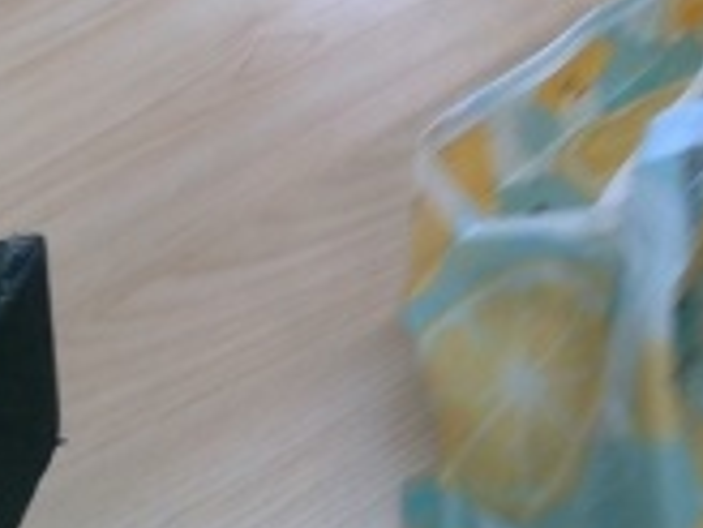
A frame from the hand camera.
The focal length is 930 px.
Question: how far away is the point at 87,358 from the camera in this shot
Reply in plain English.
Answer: Looking through the camera, the point at 87,358 is about 0.244 meters away.

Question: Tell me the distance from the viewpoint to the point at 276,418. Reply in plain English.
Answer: The z-distance from the camera to the point at 276,418 is 0.233 meters.

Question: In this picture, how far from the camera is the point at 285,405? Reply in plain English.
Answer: The camera is separated from the point at 285,405 by 0.235 meters.

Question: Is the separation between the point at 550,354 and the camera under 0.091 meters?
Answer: No

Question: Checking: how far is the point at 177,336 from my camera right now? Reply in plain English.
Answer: The point at 177,336 sits 0.247 meters from the camera.

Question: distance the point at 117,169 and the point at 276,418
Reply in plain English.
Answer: A string stretched from the point at 117,169 to the point at 276,418 would measure 0.096 meters.

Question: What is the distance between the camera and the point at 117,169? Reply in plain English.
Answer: As far as I can tell, the point at 117,169 is 0.278 meters from the camera.

